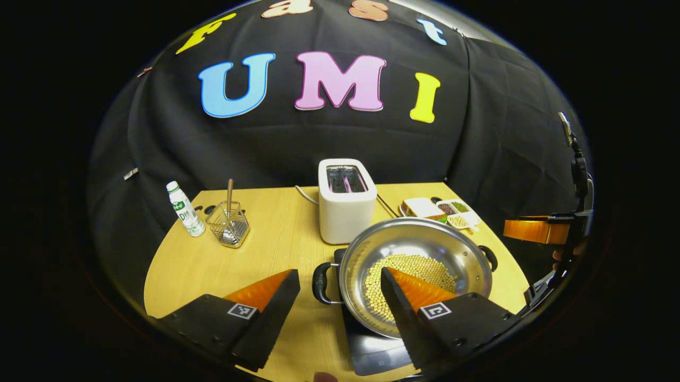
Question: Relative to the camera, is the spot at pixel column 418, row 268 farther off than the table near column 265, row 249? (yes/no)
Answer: No

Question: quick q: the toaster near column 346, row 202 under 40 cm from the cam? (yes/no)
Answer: Yes

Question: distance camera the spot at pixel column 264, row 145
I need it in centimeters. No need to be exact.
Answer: 63

